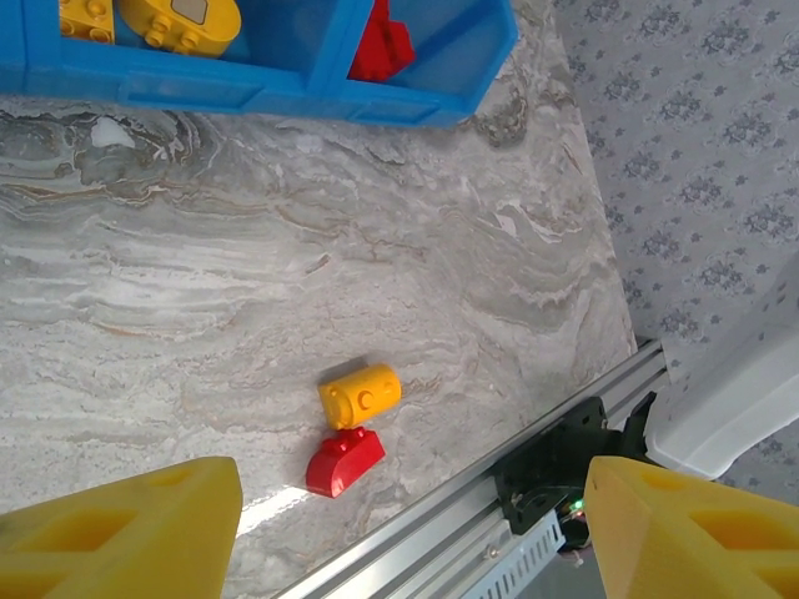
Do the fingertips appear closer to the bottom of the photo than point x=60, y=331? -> yes
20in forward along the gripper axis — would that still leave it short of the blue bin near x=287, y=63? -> no
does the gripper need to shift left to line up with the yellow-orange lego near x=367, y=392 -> yes
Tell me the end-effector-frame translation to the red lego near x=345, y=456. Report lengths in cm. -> 4.2 left, 15.2 down and 16.9 forward
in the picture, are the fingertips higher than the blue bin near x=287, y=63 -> no
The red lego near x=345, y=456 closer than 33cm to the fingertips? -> yes
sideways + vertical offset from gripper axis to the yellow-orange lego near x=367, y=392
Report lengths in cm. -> 2.9 left and 12.7 down
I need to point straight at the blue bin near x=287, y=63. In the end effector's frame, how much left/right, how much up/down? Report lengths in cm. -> 7.9 left and 7.4 up
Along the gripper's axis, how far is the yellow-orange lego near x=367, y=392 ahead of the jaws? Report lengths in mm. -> 202
